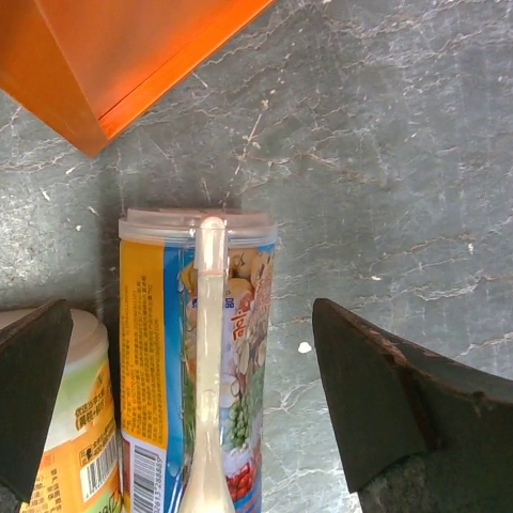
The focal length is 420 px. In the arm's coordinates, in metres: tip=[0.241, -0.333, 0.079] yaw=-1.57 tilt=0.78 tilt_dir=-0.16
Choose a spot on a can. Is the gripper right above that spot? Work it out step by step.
Can: pixel (159, 283)
Spot straight below the gripper: (188, 309)
Error right in the image ≈ -0.010 m
Error up in the image ≈ 0.009 m
Image right, in the arm's axes = (cos(yaw), sin(yaw)) = (cos(-1.57), sin(-1.57)) = (0.001, -1.000)
Image up, in the arm's axes = (-sin(yaw), cos(yaw)) = (1.000, 0.001)
Move = error right * image right + error up * image up = -0.010 * (0.001, -1.000) + 0.009 * (1.000, 0.001) = (0.009, 0.010) m
Goal = tip + move = (0.241, -0.333) + (0.009, 0.010) = (0.250, -0.323) m
Length of the move = sqrt(0.009^2 + 0.010^2) = 0.013 m
Lined up (within 0.02 m)? 0.013 < 0.02, so yes
